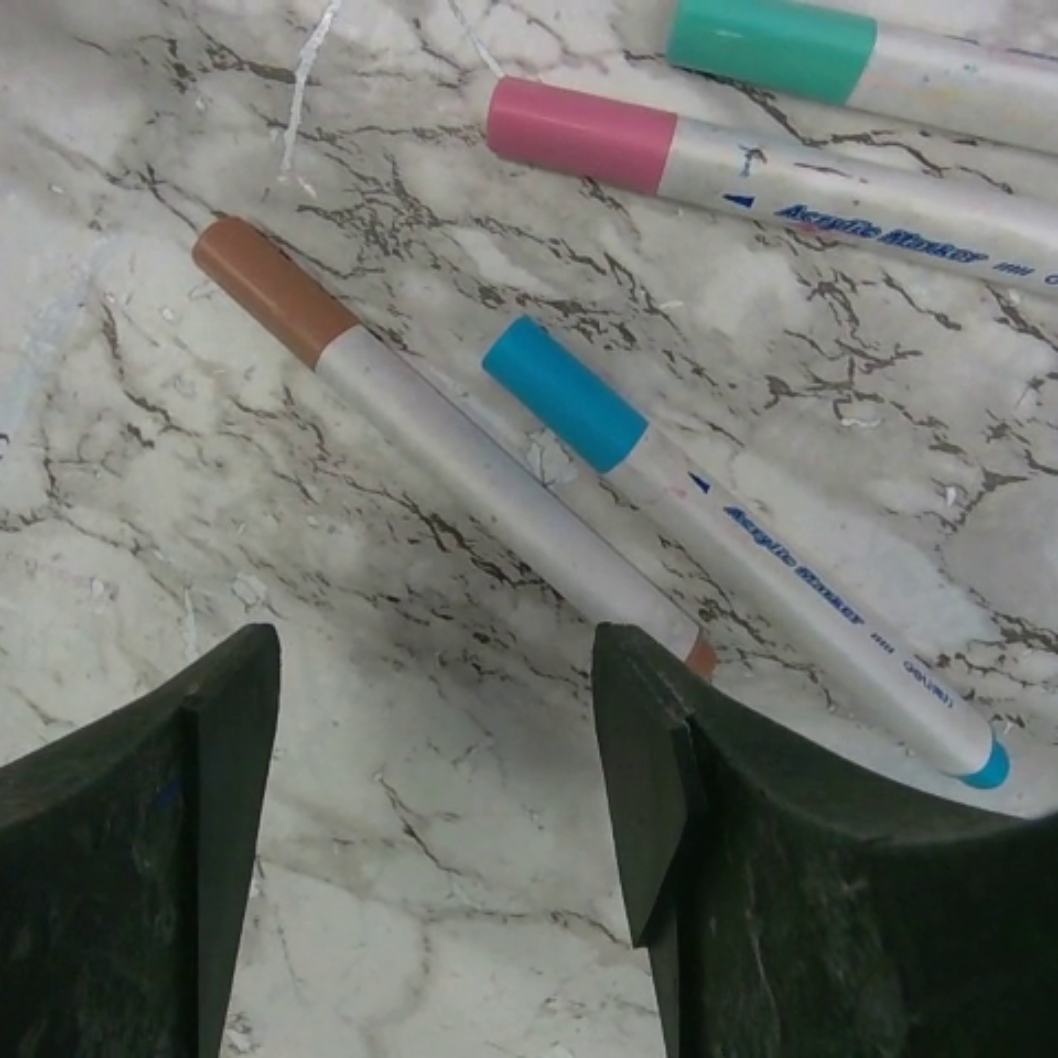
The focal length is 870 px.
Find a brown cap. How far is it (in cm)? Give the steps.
Pixel: (247, 265)
Endpoints: (209, 230), (331, 341)
Size in pixels = √((331 - 209)² + (341 - 230)²) = 165 px
Physical size ≈ 3.0 cm
Distance = focal length × physical size / size in pixels = 870 × 3.0 / 165 = 15.8 cm
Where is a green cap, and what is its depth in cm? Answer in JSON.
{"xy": [796, 49], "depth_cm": 13.3}
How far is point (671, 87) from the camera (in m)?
0.145
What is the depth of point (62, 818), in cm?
7.0
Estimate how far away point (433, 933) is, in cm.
19.7
